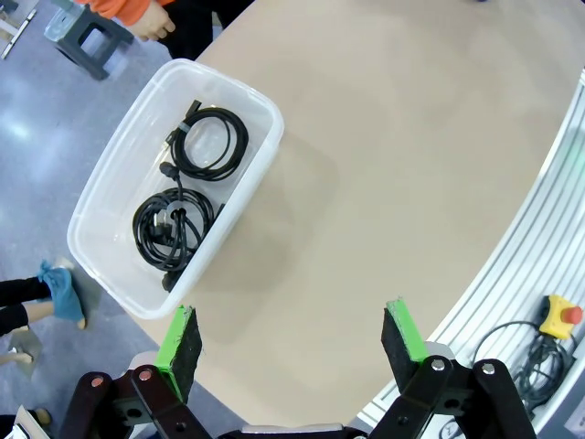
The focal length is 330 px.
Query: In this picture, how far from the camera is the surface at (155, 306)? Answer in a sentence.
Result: The camera is separated from the surface at (155, 306) by 0.43 m.
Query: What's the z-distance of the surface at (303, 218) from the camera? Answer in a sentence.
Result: The camera sees the surface at (303, 218) at a depth of 0.49 m.
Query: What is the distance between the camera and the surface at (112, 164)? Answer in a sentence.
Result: Seen from the camera, the surface at (112, 164) lies at a depth of 0.43 m.
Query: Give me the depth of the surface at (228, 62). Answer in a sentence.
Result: The distance between the camera and the surface at (228, 62) comes out to 0.53 m.
